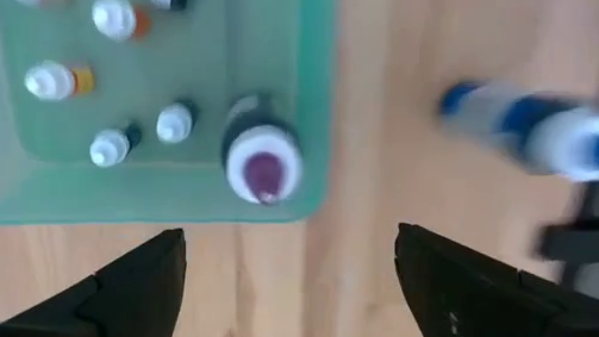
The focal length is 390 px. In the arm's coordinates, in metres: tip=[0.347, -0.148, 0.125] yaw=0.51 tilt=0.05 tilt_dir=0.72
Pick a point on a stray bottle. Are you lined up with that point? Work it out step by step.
Stray bottle: pixel (56, 81)
Going straight down, the gripper lands at: (272, 180)
Offset right in the image: about -0.100 m
Offset up in the image: about 0.034 m
Image right, in the arm's axes = (cos(yaw), sin(yaw)) = (cos(0.51), sin(0.51)) = (0.873, 0.488)
Image up, in the arm's axes = (-sin(yaw), cos(yaw)) = (-0.488, 0.873)
Move = offset right * image right + offset up * image up = -0.100 * (0.873, 0.488) + 0.034 * (-0.488, 0.873) = (-0.104, -0.019) m
Goal = tip + move = (0.347, -0.148) + (-0.104, -0.019) = (0.243, -0.167) m
Length of the move = sqrt((-0.104)^2 + (-0.019)^2) = 0.106 m
Lined up (within 0.02 m)? 0.106 >= 0.02, so no
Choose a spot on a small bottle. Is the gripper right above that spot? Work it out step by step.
Small bottle: pixel (120, 17)
Going straight down, the gripper lands at: (272, 180)
Offset right in the image: about -0.067 m
Offset up in the image: about 0.063 m
Image right, in the arm's axes = (cos(yaw), sin(yaw)) = (cos(0.51), sin(0.51)) = (0.873, 0.488)
Image up, in the arm's axes = (-sin(yaw), cos(yaw)) = (-0.488, 0.873)
Move = offset right * image right + offset up * image up = -0.067 * (0.873, 0.488) + 0.063 * (-0.488, 0.873) = (-0.089, 0.022) m
Goal = tip + move = (0.347, -0.148) + (-0.089, 0.022) = (0.258, -0.126) m
Length of the move = sqrt((-0.089)^2 + 0.022^2) = 0.092 m
Lined up (within 0.02 m)? 0.092 >= 0.02, so no
